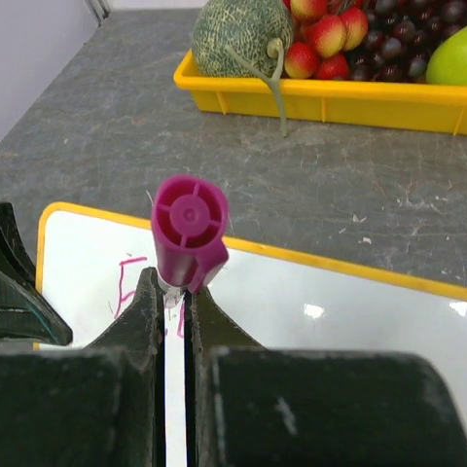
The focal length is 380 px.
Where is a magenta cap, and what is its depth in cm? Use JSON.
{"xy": [190, 206], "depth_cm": 6.0}
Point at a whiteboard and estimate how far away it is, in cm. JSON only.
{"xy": [324, 304], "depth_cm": 19.8}
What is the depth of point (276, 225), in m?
0.388
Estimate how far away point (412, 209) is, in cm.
34.7
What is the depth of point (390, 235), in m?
0.342
